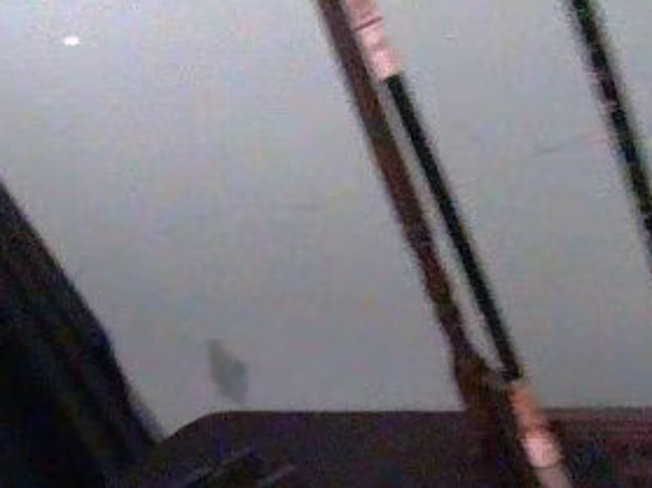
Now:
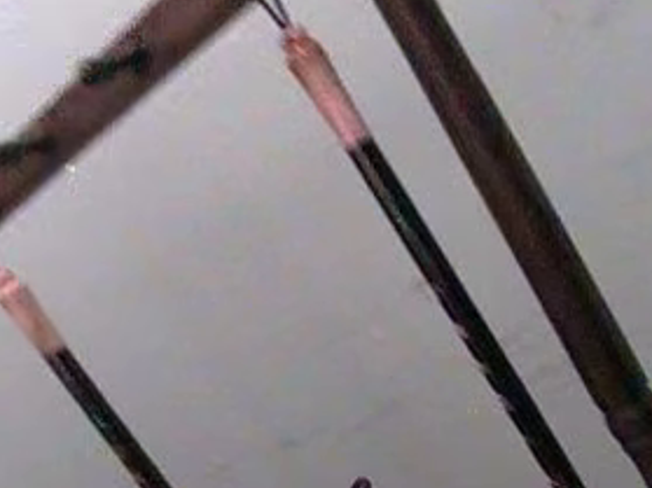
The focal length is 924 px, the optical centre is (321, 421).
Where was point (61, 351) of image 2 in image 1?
out of view
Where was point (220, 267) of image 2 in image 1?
out of view
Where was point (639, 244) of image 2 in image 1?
out of view
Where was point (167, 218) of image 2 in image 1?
out of view
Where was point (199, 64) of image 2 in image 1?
out of view
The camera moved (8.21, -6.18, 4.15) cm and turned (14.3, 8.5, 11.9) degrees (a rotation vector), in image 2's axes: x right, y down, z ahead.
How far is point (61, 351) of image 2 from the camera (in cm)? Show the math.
Match in image 1: out of view, so can't triangulate
Estimated depth ≈ 27.2 cm
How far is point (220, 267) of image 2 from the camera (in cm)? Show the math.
Match in image 1: out of view, so can't triangulate
Estimated depth ≈ 44.9 cm
